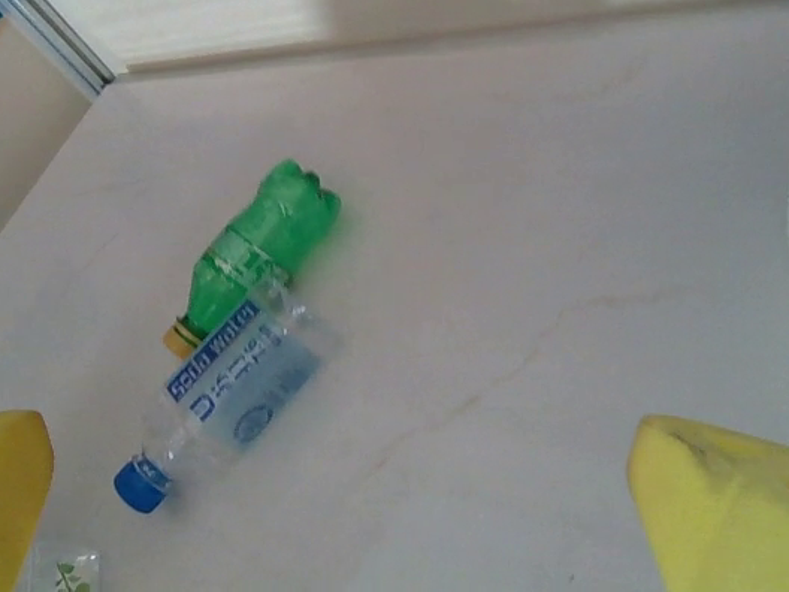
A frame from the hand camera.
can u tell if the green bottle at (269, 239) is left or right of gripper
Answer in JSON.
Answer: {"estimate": "left"}
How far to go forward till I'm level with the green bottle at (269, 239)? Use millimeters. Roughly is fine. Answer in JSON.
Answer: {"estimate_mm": 295}
